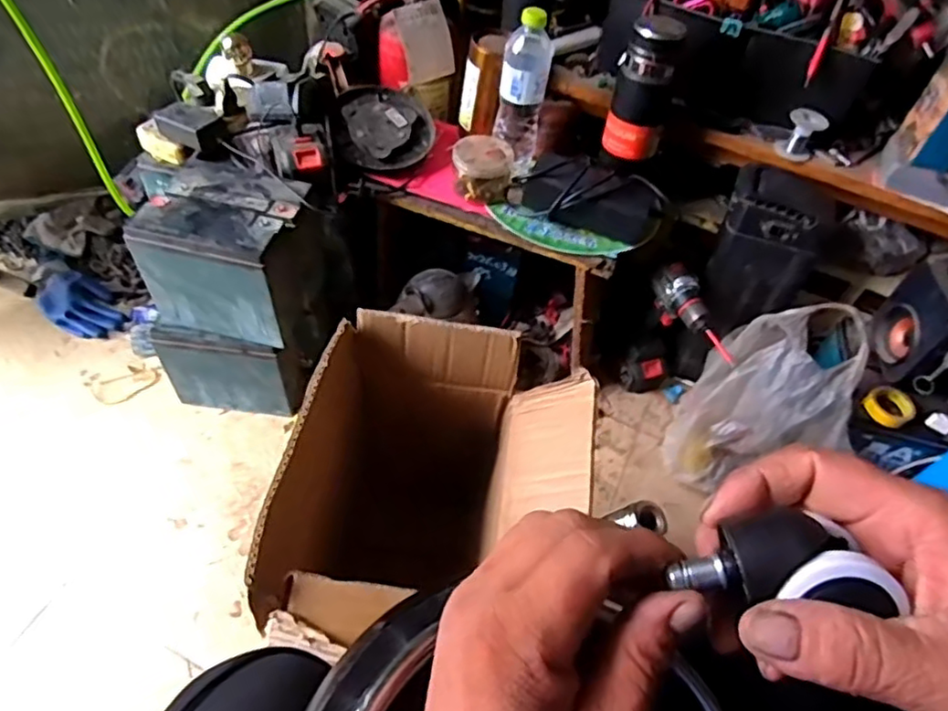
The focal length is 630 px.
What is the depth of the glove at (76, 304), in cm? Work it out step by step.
Edges: (40, 283), (123, 328)
Real size ≈ 16.3 cm
Size in pixels = √((123 − 40)² + (328 − 283)²) = 94 px
Depth = focal length × real size ÷ size in pixels = 630 × 16.3 ÷ 94 = 109.2 cm
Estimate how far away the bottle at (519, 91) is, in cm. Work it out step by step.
Edges: (542, 8), (511, 174)
Real size ≈ 23.9 cm
Size in pixels = √((542 − 511)² + (174 − 8)²) = 169 px
Depth = focal length × real size ÷ size in pixels = 630 × 23.9 ÷ 169 = 89.1 cm
